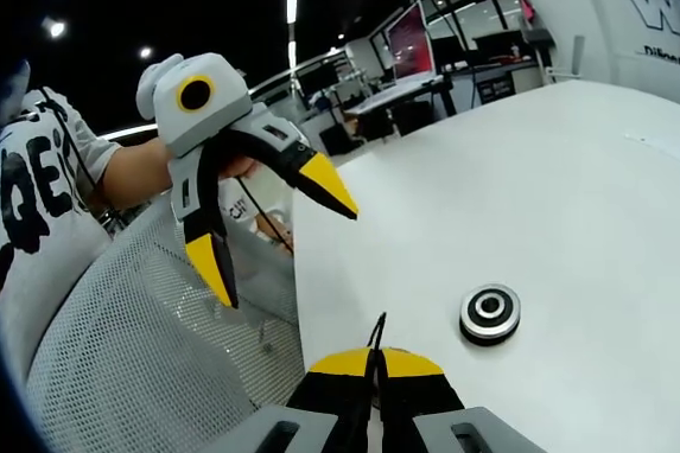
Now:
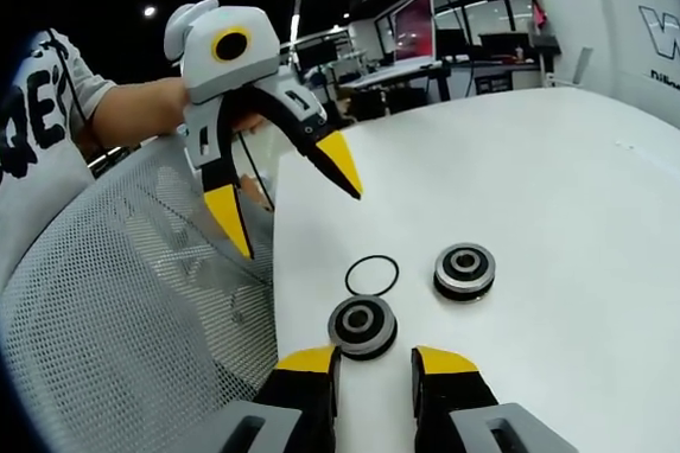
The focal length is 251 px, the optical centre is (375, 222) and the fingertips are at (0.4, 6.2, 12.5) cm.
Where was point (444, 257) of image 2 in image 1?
[468, 303]
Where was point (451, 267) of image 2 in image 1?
[476, 313]
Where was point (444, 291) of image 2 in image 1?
[470, 337]
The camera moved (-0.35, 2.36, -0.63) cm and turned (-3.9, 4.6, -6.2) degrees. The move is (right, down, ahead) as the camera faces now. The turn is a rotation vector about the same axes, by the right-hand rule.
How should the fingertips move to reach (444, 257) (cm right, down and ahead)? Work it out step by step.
Same point in image 1: (468, 303)
Lens distortion: too large to triangulate
Depth ≈ 16.6 cm
Right of the camera ≈ 4.7 cm
Down from the camera ≈ 2.5 cm
Offset = (right, down, depth) - fingertips = (4.7, 2.5, 16.6) - (0.4, 6.2, 12.5) = (4.3, -3.7, 4.1) cm
Would closing now pinch that exact spot? no
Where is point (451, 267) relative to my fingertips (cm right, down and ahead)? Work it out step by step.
Same point in image 1: (476, 313)
Lens distortion: too large to triangulate
Depth ≈ 15.7 cm
Right of the camera ≈ 4.9 cm
Down from the camera ≈ 3.0 cm
Offset = (right, down, depth) - fingertips = (4.9, 3.0, 15.7) - (0.4, 6.2, 12.5) = (4.5, -3.2, 3.2) cm
Would closing now pinch that exact spot? no
